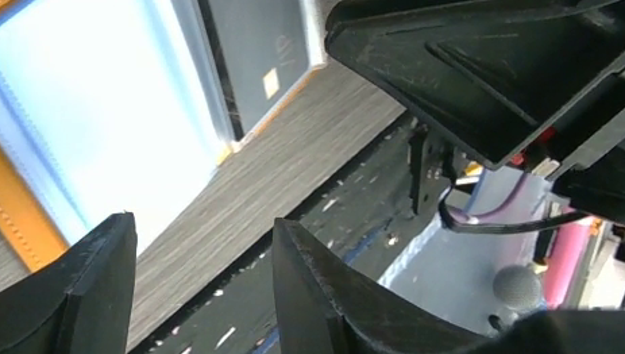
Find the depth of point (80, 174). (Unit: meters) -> Close to 0.167 meters.
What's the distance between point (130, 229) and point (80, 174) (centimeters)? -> Around 4.8 centimeters, point to point.
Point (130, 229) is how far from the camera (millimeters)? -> 131 millimeters from the camera.
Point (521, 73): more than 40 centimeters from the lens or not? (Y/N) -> N
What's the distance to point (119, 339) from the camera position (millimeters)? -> That's 119 millimeters.
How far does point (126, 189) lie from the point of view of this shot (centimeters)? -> The depth is 18.4 centimeters.
